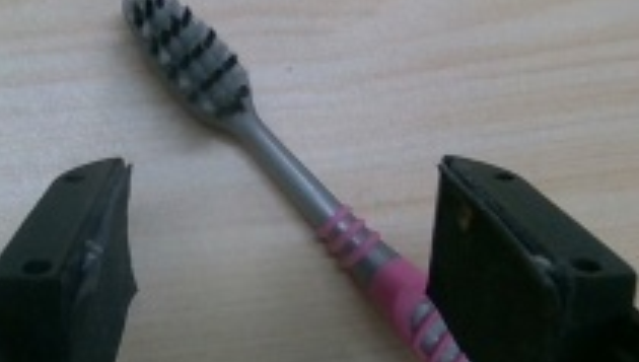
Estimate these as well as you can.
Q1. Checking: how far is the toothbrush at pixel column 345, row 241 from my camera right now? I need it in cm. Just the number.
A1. 12.9

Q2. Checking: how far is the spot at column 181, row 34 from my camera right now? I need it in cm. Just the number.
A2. 12.2

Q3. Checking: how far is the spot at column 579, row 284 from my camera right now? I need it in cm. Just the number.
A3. 7.2

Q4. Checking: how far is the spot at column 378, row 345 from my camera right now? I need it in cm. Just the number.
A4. 13.5

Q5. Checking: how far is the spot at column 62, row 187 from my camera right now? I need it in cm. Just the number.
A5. 8.4

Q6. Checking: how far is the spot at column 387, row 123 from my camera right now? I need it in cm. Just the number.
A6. 14.5

